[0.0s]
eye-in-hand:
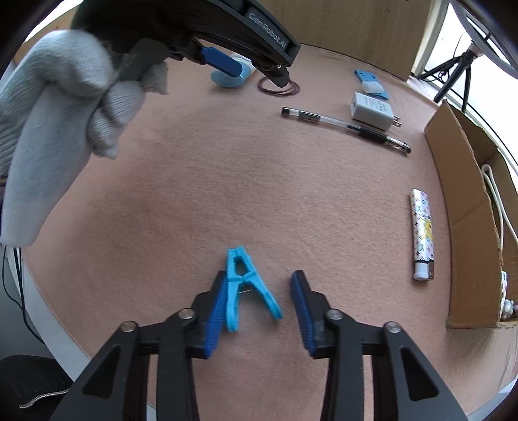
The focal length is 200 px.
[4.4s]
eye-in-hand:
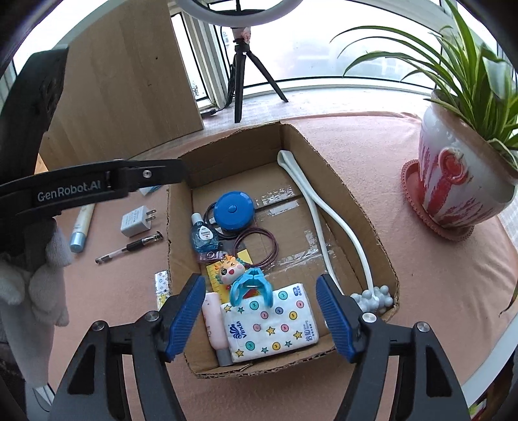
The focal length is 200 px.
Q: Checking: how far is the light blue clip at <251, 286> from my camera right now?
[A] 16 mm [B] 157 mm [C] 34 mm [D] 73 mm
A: B
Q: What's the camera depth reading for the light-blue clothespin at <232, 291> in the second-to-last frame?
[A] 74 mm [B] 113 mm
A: B
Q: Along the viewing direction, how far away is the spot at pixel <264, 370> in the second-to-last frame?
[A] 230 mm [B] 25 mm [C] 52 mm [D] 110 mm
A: D
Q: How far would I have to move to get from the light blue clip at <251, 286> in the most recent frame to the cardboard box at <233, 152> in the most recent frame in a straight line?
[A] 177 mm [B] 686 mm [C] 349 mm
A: A
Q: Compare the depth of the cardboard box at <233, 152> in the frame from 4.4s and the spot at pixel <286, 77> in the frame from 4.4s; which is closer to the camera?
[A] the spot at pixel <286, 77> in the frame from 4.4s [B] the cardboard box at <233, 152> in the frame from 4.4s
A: B
